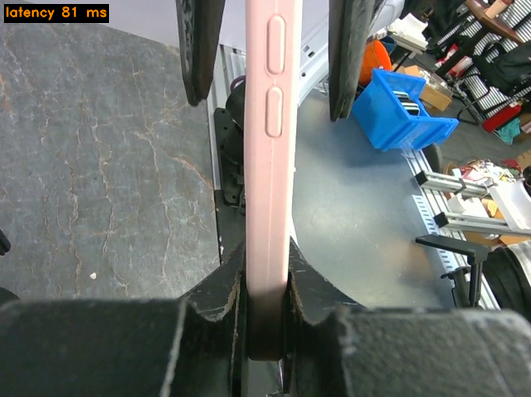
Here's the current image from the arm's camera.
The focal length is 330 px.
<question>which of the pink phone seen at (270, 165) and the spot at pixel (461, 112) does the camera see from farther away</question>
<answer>the spot at pixel (461, 112)</answer>
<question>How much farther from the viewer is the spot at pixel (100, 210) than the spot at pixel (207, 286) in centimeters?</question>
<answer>approx. 31.5 cm</answer>
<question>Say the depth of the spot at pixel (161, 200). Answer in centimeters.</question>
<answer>approx. 44.8 cm</answer>
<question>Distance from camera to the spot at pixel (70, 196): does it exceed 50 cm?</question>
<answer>no</answer>
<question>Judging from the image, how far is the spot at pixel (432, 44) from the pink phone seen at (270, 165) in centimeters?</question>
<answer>approx. 486.5 cm</answer>
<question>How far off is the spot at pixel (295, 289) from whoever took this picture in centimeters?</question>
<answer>approx. 8.5 cm</answer>
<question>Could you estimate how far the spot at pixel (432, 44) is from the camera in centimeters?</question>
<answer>approx. 404.9 cm</answer>
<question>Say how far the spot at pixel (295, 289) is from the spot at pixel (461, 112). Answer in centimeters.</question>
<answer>approx. 427.2 cm</answer>
